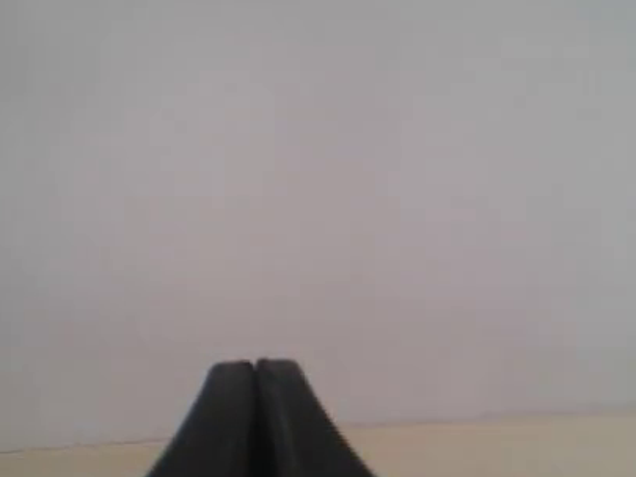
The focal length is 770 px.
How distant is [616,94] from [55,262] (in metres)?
0.48

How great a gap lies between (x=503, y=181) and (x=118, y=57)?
32.5 centimetres

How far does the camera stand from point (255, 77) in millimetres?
589

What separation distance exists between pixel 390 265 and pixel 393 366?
0.367 feet

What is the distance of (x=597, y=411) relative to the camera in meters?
0.78

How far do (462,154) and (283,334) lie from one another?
0.751ft

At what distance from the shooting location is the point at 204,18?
22.17 inches

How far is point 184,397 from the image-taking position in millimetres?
742

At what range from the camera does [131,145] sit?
609 mm

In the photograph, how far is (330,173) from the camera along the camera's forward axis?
634 mm

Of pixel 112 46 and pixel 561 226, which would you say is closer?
pixel 112 46

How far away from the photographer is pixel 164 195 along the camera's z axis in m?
0.63

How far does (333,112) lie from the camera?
608 millimetres

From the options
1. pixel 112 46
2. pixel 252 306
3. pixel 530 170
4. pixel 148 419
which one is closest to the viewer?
pixel 112 46

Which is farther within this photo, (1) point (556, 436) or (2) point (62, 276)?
(1) point (556, 436)

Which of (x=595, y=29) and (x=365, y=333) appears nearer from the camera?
(x=595, y=29)

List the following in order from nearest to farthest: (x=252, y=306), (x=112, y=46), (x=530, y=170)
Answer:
(x=112, y=46) < (x=530, y=170) < (x=252, y=306)

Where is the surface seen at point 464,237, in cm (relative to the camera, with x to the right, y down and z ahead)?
(12.3, -0.1, 67.4)

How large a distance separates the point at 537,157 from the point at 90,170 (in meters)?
0.36

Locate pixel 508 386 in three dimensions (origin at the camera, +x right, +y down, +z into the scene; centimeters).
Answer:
(17.9, 14.0, 76.2)

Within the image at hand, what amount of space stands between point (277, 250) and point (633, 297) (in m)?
0.32

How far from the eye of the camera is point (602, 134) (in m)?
0.63

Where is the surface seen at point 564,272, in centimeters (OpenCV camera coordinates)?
(21.3, 2.9, 69.9)
